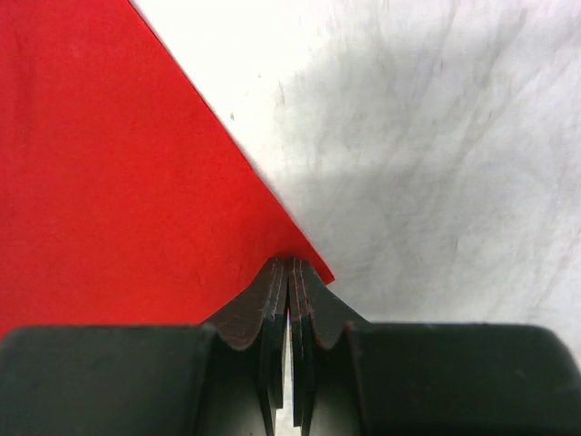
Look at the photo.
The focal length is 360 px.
<question>What distance is the spot at pixel (504, 106) from the camera at? (in cm)</question>
<answer>12.8</answer>
<question>Of the two, the spot at pixel (452, 294) and the spot at pixel (509, 390), which one is farther back?</question>
<answer>spot at pixel (452, 294)</answer>
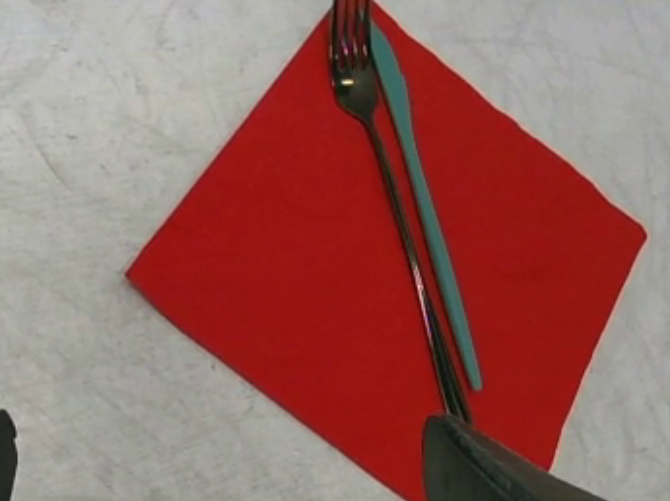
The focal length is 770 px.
<question>What distance is the spot at pixel (500, 272) from the camera at? (in cm)</question>
<answer>37.7</answer>
<question>Of the two, the spot at pixel (111, 443) and the spot at pixel (521, 362), which one is farther back?</question>
<answer>spot at pixel (521, 362)</answer>
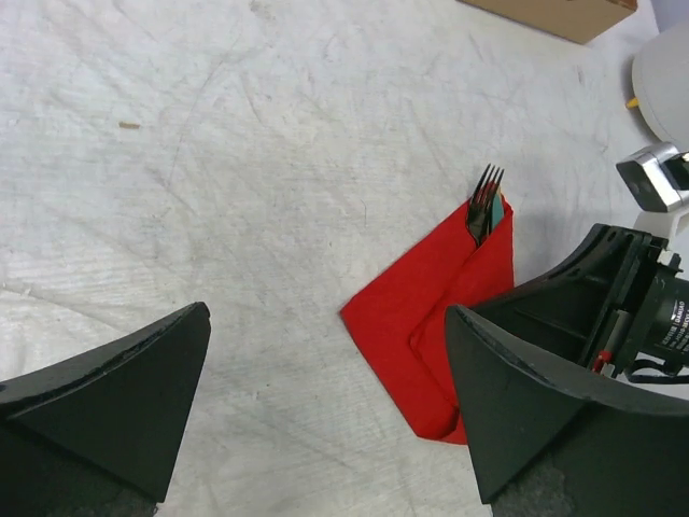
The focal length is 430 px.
<question>What distance is the spot at pixel (406, 403) from the camera at? (in cm)</question>
<answer>29.0</answer>
<question>Of the two, the spot at pixel (87, 346) and the spot at pixel (545, 191), which one is farther back?</question>
<answer>spot at pixel (545, 191)</answer>
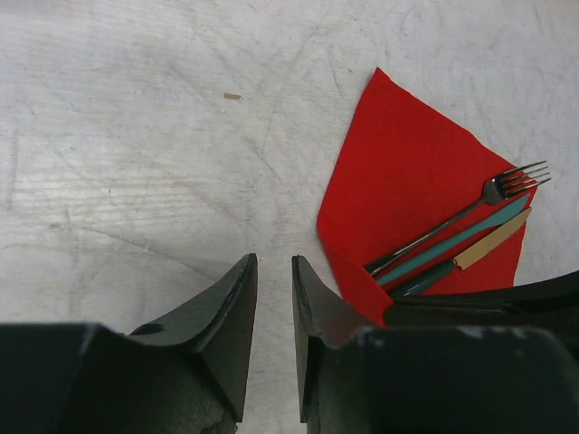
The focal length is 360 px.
<question>What distance is the spot at pixel (502, 344) from the camera at? (in cm)</question>
<answer>3.2</answer>
<question>Of the two, the spot at pixel (17, 306) and the spot at pixel (216, 70), which one is farther back?</question>
<answer>spot at pixel (216, 70)</answer>
